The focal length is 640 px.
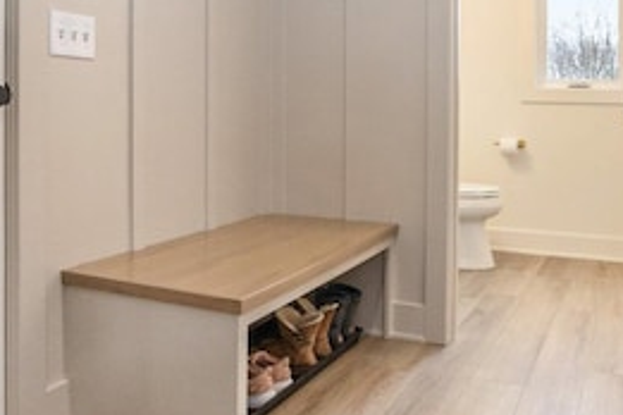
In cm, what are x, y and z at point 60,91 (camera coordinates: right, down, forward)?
(-69, -34, 191)

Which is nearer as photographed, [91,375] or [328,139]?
[91,375]

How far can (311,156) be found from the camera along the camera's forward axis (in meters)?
2.77

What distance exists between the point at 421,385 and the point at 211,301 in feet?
2.96

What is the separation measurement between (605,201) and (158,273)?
9.13 ft

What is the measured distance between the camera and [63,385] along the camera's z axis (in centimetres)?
202

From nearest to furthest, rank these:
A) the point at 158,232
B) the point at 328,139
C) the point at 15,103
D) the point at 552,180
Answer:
the point at 15,103 → the point at 158,232 → the point at 328,139 → the point at 552,180

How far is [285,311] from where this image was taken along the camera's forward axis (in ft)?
7.80

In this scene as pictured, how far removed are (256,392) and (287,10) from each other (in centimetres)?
153

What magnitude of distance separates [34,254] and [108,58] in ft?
1.98

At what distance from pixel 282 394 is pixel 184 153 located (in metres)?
0.88

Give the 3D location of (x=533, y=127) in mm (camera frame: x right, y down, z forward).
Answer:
(1394, -501, 3843)

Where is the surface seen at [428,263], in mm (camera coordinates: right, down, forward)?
(479, 210, 2589)

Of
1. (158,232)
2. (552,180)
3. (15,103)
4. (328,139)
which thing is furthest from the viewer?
(552,180)

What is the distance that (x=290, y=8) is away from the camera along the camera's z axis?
2713 mm

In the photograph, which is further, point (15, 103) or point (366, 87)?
point (366, 87)

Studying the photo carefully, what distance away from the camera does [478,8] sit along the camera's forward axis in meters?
3.93

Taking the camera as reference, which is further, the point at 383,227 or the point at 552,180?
the point at 552,180

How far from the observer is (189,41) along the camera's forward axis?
234 cm

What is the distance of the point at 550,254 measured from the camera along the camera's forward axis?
12.7 ft

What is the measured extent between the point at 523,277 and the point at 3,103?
105 inches

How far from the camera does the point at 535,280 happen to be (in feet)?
11.2

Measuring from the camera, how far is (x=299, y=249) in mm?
2219
